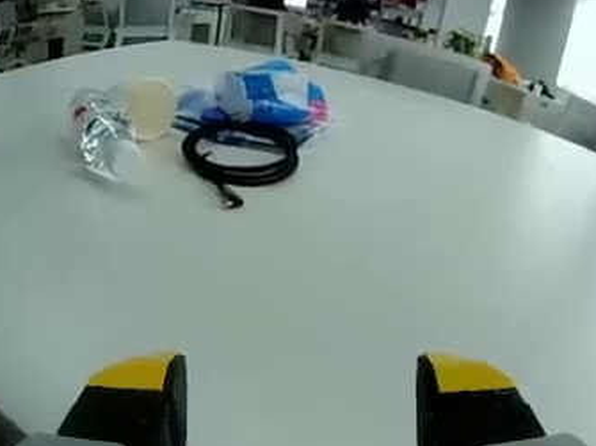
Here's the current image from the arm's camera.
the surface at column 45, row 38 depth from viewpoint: 350.5 centimetres
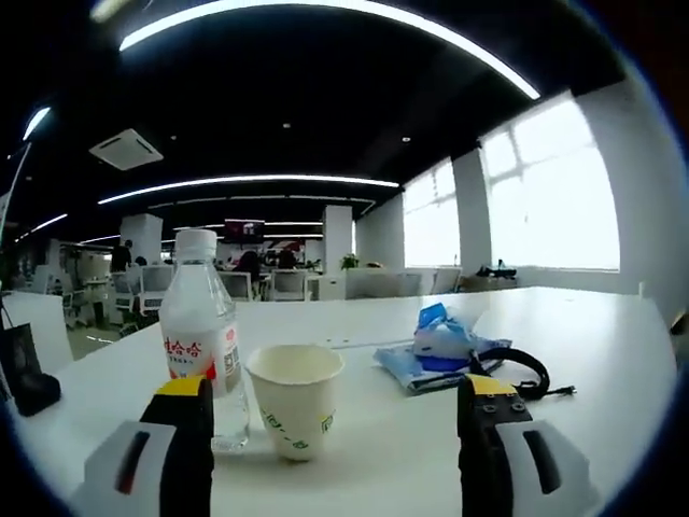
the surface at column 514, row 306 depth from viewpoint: 70.6 centimetres
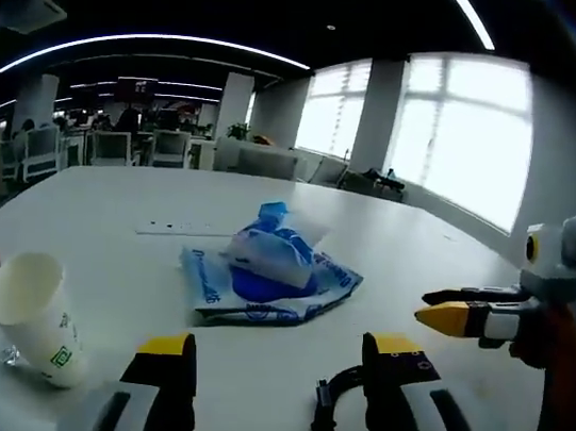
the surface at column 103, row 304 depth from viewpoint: 15.7 centimetres
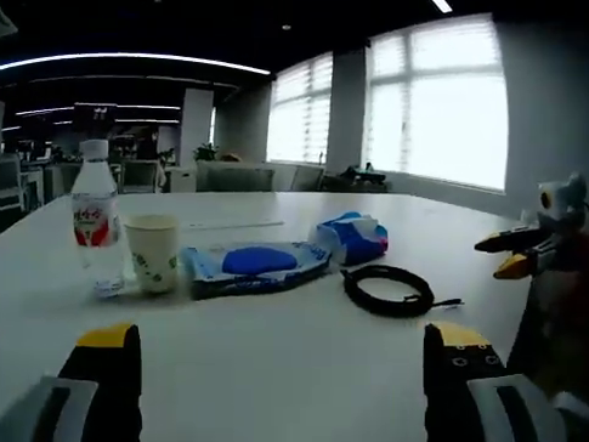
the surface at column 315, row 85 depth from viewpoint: 335.5 centimetres
